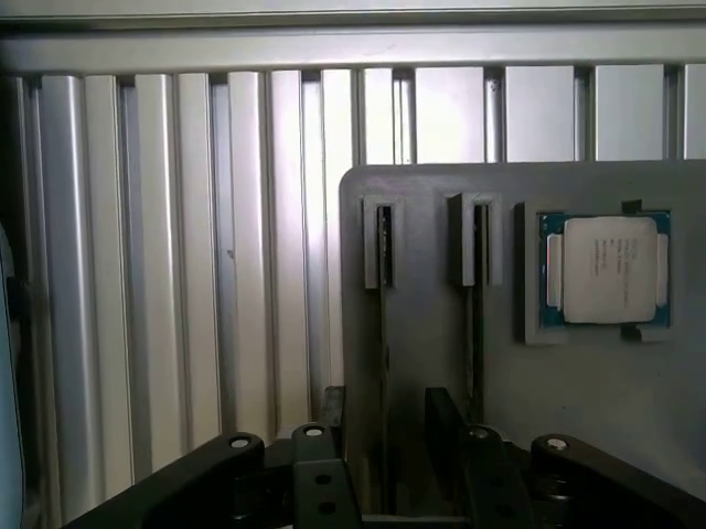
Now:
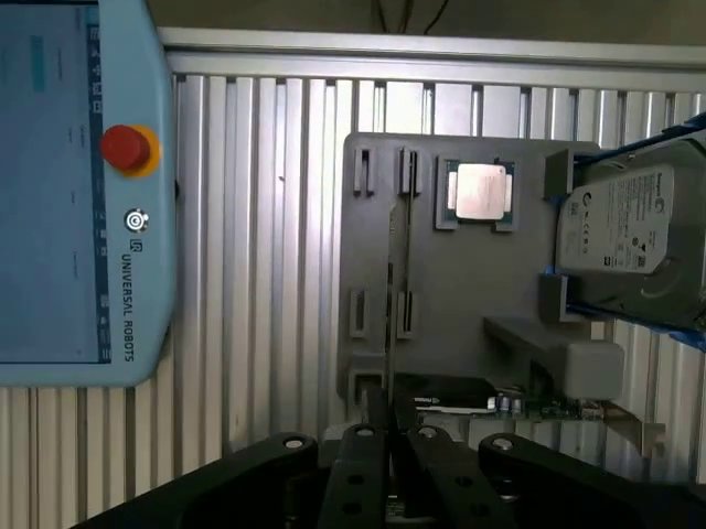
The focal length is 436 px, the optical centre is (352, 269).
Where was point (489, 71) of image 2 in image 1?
[604, 39]
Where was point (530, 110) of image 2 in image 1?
[681, 107]
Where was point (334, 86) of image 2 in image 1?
[318, 81]
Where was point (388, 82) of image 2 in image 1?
[418, 68]
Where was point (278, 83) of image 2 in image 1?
[214, 80]
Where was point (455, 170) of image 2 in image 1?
[557, 232]
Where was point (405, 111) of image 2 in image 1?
[452, 119]
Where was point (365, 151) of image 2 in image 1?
[384, 207]
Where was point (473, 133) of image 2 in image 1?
[579, 152]
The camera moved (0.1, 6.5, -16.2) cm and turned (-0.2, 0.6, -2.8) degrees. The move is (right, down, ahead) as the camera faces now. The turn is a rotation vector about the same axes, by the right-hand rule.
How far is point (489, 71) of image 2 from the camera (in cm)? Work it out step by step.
Same point in image 1: (604, 39)
Lens distortion: small
With the camera's turn undone = (604, 39) rotated by (0.2, -0.6, 2.8) degrees = (609, 51)
Parallax in x = 609 - 489 = 120 px
Pixels from centre = 609 - 352 = 257 px
Depth = (focal length * move right - pixels from centre * move ahead) / parallax = (436 * 0.1 - 257 * (-16.2)) / 120 = (43.6 - (-4163.4)) / 120 = 4207 / 120 = 35.1 cm
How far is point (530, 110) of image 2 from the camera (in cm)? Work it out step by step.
Same point in image 1: (681, 107)
Lens distortion: small
With the camera's turn undone = (681, 107) rotated by (0.2, -0.6, 2.8) degrees = (682, 123)
Parallax in x = 682 - 530 = 152 px
Pixels from centre = 682 - 352 = 330 px
Depth = (focal length * move right - pixels from centre * move ahead) / parallax = (436 * 0.1 - 330 * (-16.2)) / 152 = (43.6 - (-5346)) / 152 = 5389.6 / 152 = 35.5 cm
